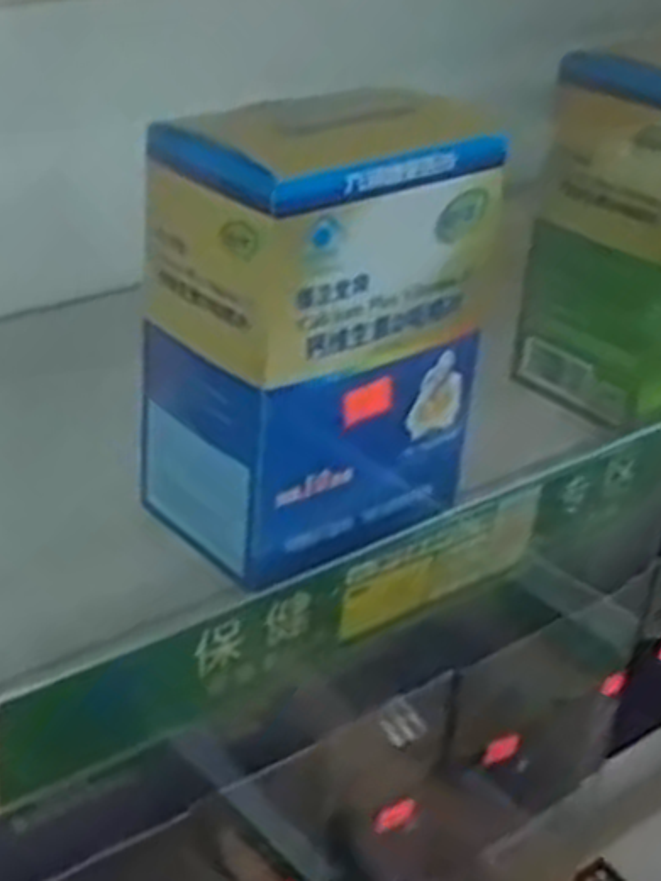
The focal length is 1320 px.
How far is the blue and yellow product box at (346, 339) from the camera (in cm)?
45.2
